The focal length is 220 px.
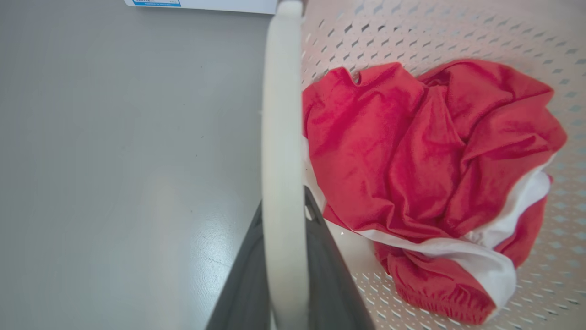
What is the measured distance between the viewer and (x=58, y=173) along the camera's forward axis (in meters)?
0.182

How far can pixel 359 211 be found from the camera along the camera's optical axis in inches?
7.51

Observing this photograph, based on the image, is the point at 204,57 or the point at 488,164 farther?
the point at 204,57

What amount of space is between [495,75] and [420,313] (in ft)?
0.668

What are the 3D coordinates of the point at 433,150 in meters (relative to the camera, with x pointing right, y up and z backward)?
(0.116, 0.020, -0.184)

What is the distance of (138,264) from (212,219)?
74 millimetres

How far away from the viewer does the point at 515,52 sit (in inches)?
6.72

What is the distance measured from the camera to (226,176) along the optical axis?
213 mm

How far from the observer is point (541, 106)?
166mm

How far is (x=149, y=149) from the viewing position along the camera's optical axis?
0.198 m

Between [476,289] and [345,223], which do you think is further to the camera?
[345,223]

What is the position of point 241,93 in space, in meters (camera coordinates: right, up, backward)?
(-0.049, 0.076, -0.214)

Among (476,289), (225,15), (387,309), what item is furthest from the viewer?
(225,15)

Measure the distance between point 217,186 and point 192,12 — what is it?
0.162 metres

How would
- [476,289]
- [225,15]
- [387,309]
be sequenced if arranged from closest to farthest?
[476,289] < [387,309] < [225,15]

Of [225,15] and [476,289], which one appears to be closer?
[476,289]

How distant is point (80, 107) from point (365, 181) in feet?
0.819

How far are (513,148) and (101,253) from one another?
345mm

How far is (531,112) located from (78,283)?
15.64 inches

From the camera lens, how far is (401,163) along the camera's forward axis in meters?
0.191

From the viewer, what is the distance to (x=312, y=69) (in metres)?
0.174

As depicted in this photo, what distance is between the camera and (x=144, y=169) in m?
0.197

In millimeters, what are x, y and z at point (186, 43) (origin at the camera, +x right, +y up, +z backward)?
(-96, 119, -202)
